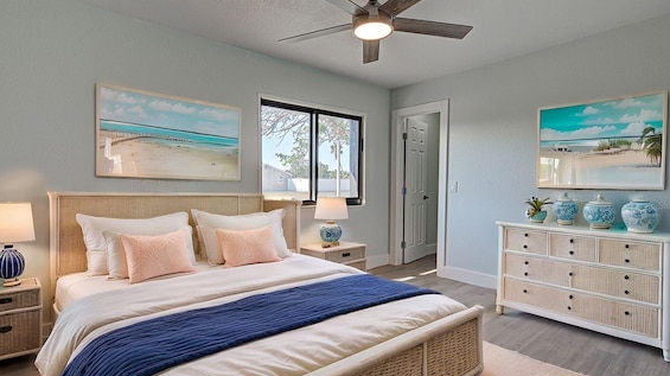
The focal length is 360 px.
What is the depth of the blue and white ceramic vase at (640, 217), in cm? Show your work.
Edges: (620, 215), (660, 215)
True size: about 30.7 cm
Size in the image = 660 - 620 = 40 px
Depth = focal length * true size / size in the image = 360 * 30.7 / 40 = 276.3 cm
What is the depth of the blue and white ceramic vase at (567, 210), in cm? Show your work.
Edges: (566, 192), (566, 225)
True size: about 30.2 cm
Size in the image = 225 - 192 = 33 px
Depth = focal length * true size / size in the image = 360 * 30.2 / 33 = 329.5 cm
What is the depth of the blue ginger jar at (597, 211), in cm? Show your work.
Edges: (599, 193), (599, 229)
True size: about 29.7 cm
Size in the image = 229 - 193 = 36 px
Depth = focal length * true size / size in the image = 360 * 29.7 / 36 = 297.0 cm
